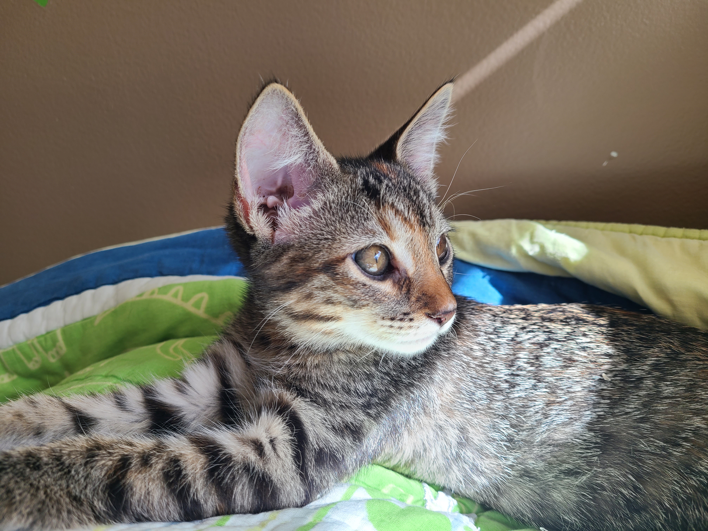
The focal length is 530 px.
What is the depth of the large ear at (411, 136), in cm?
27.7
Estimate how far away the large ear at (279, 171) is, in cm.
24.5
